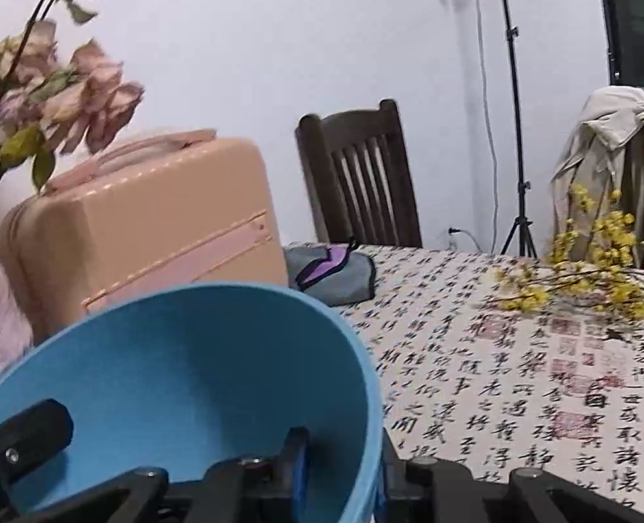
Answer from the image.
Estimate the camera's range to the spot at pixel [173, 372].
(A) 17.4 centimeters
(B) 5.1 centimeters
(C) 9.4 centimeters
A

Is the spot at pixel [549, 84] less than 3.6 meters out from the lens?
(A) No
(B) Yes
B

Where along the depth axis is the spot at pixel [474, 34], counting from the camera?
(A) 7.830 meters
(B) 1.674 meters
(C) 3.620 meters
B

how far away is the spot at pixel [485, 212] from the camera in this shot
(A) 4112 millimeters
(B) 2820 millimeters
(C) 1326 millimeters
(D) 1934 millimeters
D

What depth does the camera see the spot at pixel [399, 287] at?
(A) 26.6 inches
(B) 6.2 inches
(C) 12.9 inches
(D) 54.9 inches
A

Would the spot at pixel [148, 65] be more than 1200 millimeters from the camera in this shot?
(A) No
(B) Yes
A

